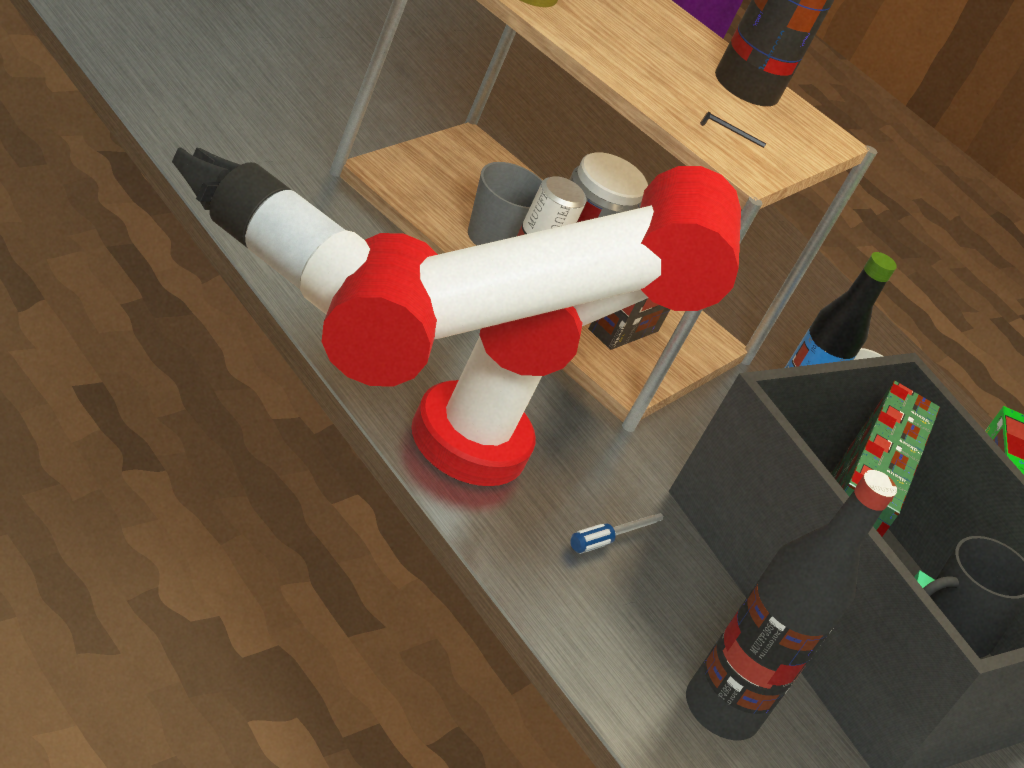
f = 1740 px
Estimate how far from the lens the screwdriver at pixel [606, 533] is. I need it in centimeters. -> 170 cm, roughly.
Determine whether the mug at pixel [975, 601] is positioned at a distance of less than 300 cm from the camera. -> yep
camera to the point at [265, 177] distance pls
I need it in centimeters. -> I'd estimate 154 cm.
How far is it from the bottle at pixel [786, 618] over to the point at [37, 398]? I need it in centimeters. -> About 133 cm apart.
Along the viewing direction, how far away is the hex key at pixel [731, 128]? I need it in centimeters. -> It's roughly 177 cm from the lens.
Is the bottle at pixel [786, 618] or is the point at [969, 75] the farther one from the camera? -> The point at [969, 75] is the farther one.
